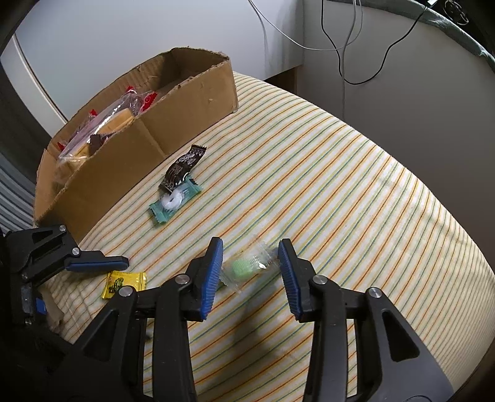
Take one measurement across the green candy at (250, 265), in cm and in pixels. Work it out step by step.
Real size ~ 1.9 cm
Edges: (241, 251), (256, 275)
Apparent size = sqrt((256 - 241)**2 + (275 - 251)**2) = 28 px
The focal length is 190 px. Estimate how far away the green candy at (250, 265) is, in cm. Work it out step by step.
Distance from the camera = focal length * real size / apparent size = 190 * 1.9 / 28 = 12.9 cm
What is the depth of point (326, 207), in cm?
13.3
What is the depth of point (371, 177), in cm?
13.9
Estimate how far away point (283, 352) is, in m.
0.091
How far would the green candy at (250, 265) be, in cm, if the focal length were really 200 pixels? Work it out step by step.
Distance from the camera = focal length * real size / apparent size = 200 * 1.9 / 28 = 13.6 cm
